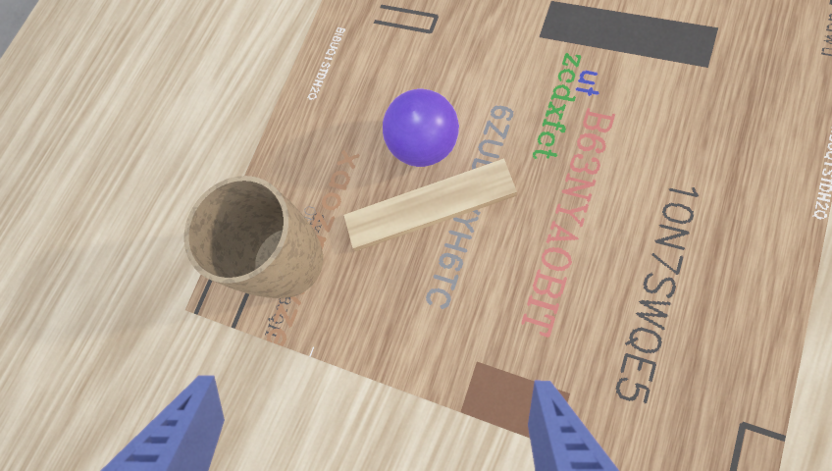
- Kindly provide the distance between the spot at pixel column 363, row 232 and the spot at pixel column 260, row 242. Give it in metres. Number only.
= 0.06
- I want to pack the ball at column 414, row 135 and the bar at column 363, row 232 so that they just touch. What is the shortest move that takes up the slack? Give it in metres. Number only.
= 0.01
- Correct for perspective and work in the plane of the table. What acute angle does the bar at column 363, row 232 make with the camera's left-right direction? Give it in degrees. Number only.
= 16
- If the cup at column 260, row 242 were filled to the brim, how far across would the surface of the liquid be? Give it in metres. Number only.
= 0.05
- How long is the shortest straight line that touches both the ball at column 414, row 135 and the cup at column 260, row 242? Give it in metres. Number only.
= 0.06
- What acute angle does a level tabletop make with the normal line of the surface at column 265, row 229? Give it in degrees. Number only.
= 11
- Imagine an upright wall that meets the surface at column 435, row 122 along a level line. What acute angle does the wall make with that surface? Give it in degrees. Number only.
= 53
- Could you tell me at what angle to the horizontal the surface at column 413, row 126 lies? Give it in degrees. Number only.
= 24
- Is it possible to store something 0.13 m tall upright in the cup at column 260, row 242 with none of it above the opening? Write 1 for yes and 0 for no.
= 0
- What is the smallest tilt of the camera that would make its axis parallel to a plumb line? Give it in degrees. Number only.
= 21
